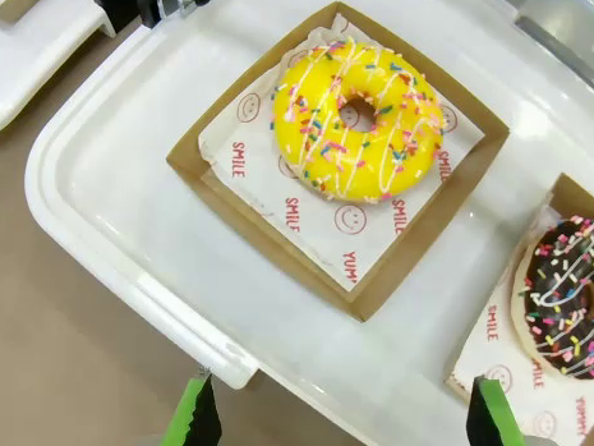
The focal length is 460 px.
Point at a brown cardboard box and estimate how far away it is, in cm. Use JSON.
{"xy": [410, 246], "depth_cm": 24.4}
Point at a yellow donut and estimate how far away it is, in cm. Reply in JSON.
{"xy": [350, 165], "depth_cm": 22.7}
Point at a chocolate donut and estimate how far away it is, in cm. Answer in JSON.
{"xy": [580, 289], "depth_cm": 22.4}
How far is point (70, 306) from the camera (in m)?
0.239
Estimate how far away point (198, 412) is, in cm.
12.2
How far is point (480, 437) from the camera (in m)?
0.121
